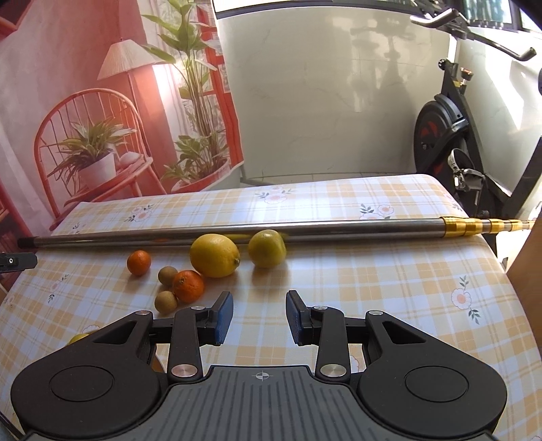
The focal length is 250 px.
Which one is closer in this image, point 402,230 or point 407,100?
point 402,230

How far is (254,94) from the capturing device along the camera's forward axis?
1177mm

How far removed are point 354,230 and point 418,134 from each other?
1.10 m

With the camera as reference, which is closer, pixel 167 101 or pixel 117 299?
pixel 117 299

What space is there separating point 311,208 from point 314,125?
1052 millimetres

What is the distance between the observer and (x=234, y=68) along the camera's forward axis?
3.529 feet

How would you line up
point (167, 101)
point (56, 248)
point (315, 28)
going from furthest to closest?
point (315, 28) > point (167, 101) > point (56, 248)

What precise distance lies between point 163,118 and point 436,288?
0.98 m

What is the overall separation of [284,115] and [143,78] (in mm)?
773

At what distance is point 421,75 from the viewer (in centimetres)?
95.0

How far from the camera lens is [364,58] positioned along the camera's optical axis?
0.98m

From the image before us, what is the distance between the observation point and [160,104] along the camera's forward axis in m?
0.81

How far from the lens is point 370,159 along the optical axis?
4.390ft

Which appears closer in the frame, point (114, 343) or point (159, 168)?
point (114, 343)

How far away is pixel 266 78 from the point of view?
1.11m

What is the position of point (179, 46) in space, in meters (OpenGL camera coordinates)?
(-0.322, 0.757, -0.757)

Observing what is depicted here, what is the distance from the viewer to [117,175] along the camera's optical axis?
0.77m

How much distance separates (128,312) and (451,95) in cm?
121.3

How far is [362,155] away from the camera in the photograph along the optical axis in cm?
133.1

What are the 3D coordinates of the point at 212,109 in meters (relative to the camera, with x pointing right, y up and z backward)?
(-0.213, 0.571, -1.012)

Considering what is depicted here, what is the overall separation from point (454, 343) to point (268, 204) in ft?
1.14

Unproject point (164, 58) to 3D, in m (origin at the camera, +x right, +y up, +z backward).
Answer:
(-0.364, 0.675, -0.730)

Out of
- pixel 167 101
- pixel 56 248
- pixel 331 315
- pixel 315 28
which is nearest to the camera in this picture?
pixel 331 315
